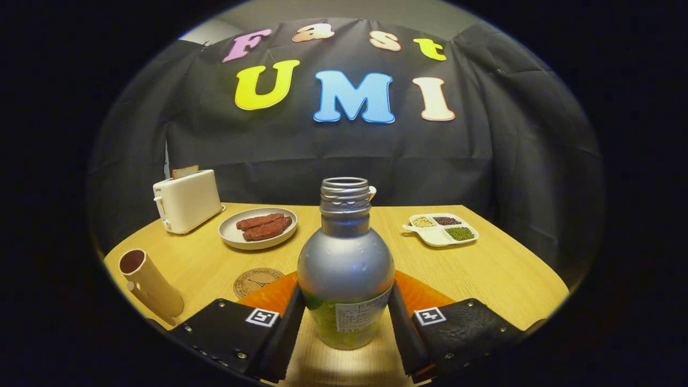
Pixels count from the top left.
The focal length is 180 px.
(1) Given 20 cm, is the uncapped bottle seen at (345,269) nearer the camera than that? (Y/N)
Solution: Y
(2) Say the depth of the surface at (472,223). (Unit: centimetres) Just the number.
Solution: 40.4
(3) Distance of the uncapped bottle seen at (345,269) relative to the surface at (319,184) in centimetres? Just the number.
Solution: 62.1
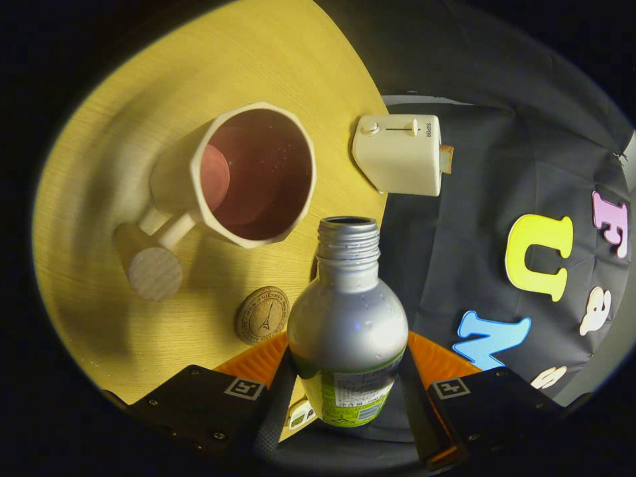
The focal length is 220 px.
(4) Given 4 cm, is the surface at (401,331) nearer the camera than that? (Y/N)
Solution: N
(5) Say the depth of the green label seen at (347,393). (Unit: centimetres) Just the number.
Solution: 8.8
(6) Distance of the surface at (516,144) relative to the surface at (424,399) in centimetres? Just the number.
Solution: 97.4
